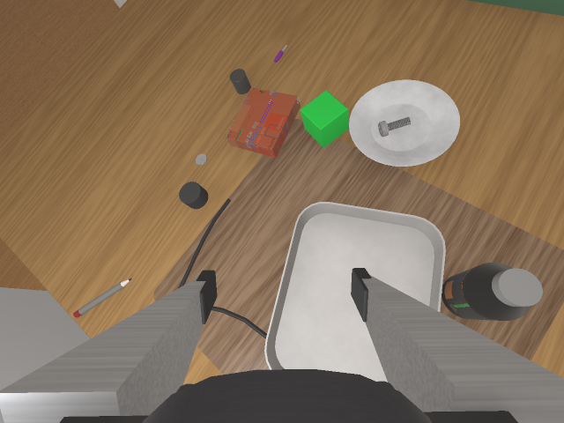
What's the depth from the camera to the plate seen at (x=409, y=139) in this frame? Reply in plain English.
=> Roughly 16.6 inches from the viewpoint.
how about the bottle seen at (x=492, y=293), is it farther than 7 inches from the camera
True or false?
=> true
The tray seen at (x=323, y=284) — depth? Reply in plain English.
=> The camera is 15.0 inches from the tray seen at (x=323, y=284).
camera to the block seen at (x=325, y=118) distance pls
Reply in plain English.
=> About 16.3 inches.
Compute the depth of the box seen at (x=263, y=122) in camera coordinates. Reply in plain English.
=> About 18.4 inches.
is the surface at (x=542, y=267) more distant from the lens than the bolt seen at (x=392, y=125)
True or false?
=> false
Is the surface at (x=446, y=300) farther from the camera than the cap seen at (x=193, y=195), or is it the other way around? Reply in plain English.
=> Looks like the cap seen at (x=193, y=195).
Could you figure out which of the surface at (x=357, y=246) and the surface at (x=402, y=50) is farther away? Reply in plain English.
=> The surface at (x=402, y=50) is further away.
